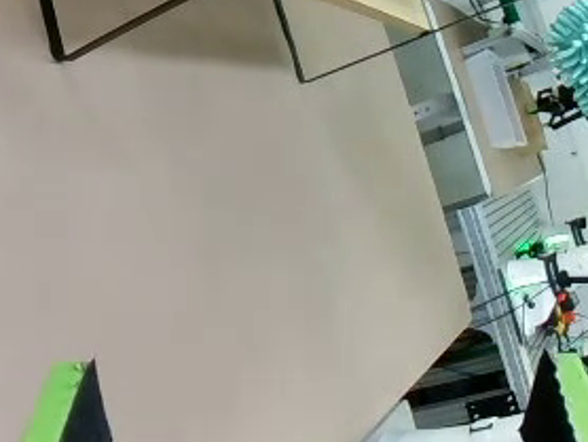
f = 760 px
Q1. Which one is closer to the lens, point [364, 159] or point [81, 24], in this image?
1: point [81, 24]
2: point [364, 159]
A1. 1: point [81, 24]

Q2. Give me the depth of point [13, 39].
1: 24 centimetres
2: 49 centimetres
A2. 2: 49 centimetres

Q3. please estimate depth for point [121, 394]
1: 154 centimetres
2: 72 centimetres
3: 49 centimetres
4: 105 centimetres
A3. 3: 49 centimetres

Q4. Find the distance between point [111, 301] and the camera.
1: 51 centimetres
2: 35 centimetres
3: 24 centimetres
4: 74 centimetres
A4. 1: 51 centimetres

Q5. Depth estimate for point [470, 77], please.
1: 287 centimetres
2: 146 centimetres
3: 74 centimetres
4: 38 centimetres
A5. 1: 287 centimetres

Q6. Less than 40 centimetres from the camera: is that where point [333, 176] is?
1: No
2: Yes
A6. 1: No

